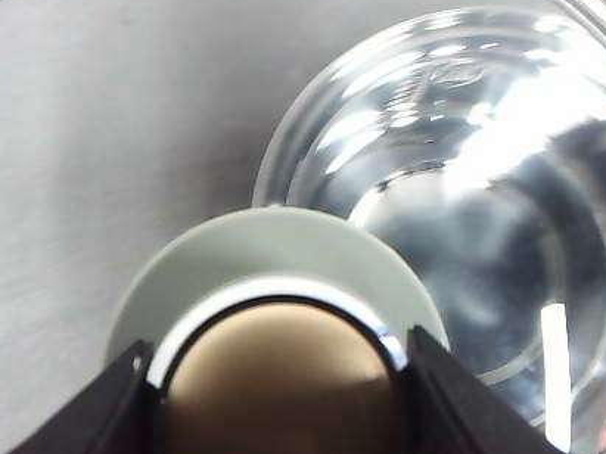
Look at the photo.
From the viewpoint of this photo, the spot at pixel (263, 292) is 0.09 m away.
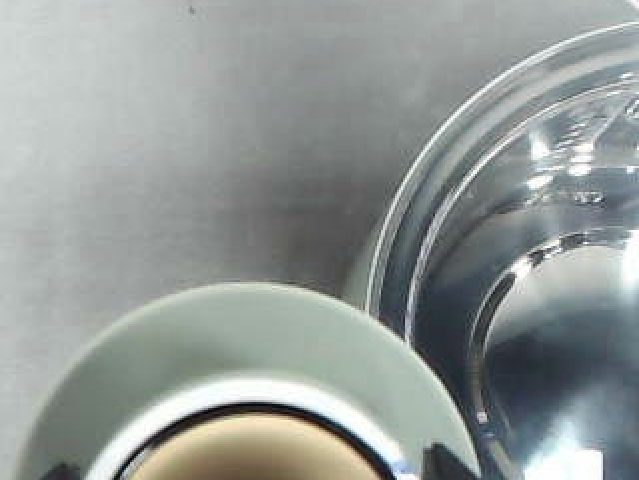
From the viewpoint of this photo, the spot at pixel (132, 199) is 0.47 m away.
